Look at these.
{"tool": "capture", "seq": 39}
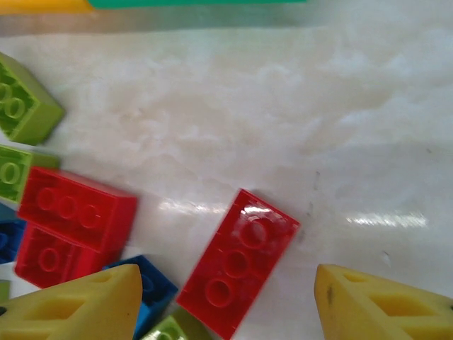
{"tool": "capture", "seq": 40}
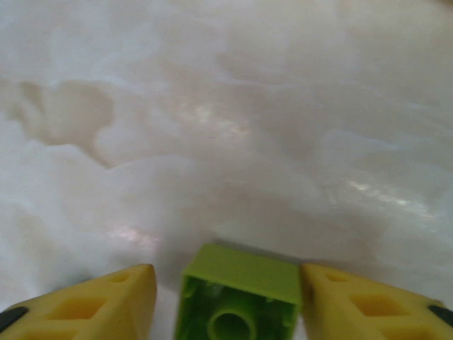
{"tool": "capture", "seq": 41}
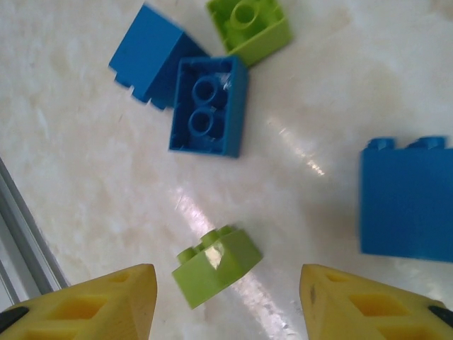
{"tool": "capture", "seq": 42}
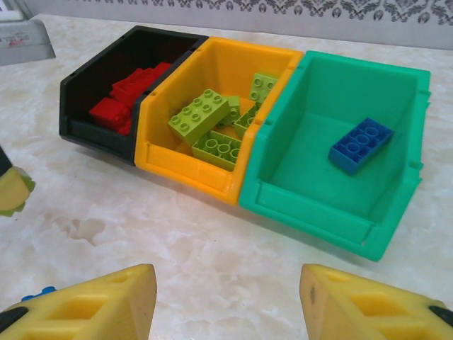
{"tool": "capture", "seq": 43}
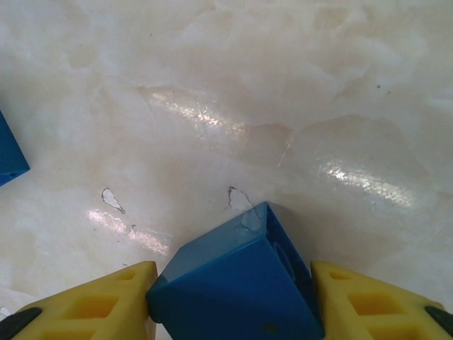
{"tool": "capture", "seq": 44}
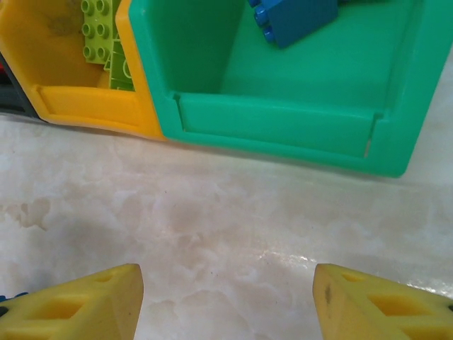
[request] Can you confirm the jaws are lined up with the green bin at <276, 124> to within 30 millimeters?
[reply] Nope.
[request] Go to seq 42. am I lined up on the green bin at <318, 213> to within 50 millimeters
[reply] Nope.
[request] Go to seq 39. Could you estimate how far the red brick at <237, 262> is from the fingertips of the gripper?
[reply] About 41 millimeters.
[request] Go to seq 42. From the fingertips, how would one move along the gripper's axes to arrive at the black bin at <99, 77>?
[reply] 161 millimeters to the left / 28 millimeters up / 300 millimeters forward.
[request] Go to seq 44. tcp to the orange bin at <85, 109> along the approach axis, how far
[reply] About 116 millimeters.
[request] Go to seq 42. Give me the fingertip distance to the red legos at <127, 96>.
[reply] About 302 millimeters.
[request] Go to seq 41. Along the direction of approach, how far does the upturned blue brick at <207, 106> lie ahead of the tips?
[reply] About 76 millimeters.
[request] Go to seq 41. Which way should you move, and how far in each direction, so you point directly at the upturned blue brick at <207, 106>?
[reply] 10 millimeters to the left / 41 millimeters up.
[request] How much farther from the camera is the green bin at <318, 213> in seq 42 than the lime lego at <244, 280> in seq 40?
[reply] 150 millimeters.
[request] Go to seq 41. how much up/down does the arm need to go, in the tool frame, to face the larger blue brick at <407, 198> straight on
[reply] 23 millimeters up.
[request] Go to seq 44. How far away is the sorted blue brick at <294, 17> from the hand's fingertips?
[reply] About 146 millimeters.
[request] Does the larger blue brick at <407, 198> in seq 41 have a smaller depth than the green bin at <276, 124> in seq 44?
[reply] Yep.
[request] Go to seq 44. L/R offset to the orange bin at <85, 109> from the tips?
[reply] 94 millimeters to the left.
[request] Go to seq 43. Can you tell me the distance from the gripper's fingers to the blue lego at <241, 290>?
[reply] About 21 millimeters.
